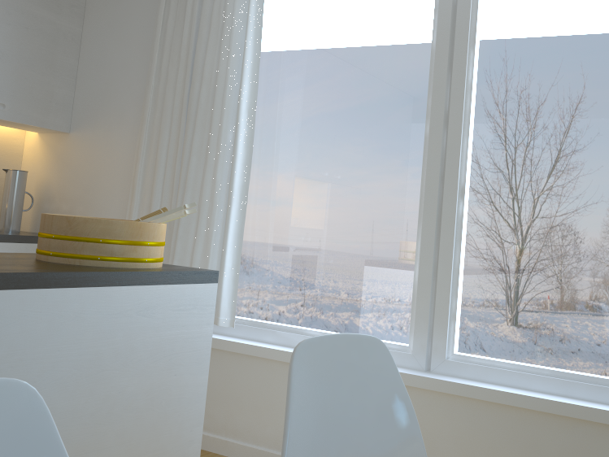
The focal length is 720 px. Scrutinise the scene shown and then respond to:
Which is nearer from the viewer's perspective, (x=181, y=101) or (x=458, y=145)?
(x=458, y=145)

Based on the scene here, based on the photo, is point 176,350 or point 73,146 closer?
point 176,350

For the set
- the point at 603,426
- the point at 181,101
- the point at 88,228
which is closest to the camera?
the point at 88,228

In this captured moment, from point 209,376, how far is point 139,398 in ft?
5.14

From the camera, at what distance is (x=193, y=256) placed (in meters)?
3.60

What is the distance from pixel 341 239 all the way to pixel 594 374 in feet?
4.10

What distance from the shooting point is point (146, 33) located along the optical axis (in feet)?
13.2

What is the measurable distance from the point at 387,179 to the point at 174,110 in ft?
4.04

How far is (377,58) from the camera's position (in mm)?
3360

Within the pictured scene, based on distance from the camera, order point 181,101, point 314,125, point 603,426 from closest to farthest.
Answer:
point 603,426
point 314,125
point 181,101

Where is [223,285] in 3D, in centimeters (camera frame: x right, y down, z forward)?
(-39, 27, 353)

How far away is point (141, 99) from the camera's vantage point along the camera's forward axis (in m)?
4.02

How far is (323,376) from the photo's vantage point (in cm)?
146

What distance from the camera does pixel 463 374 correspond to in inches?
120

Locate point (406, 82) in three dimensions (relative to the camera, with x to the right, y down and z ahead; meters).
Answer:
(0.47, -0.68, 3.28)

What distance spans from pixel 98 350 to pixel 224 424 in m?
1.75

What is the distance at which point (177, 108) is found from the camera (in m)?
3.78

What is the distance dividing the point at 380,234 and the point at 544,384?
37.5 inches

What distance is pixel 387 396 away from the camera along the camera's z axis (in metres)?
1.54

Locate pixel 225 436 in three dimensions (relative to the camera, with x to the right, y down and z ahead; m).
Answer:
(-0.37, 0.99, 3.59)

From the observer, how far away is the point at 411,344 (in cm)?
319

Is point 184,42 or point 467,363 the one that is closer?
point 467,363

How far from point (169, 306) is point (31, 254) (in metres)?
0.57
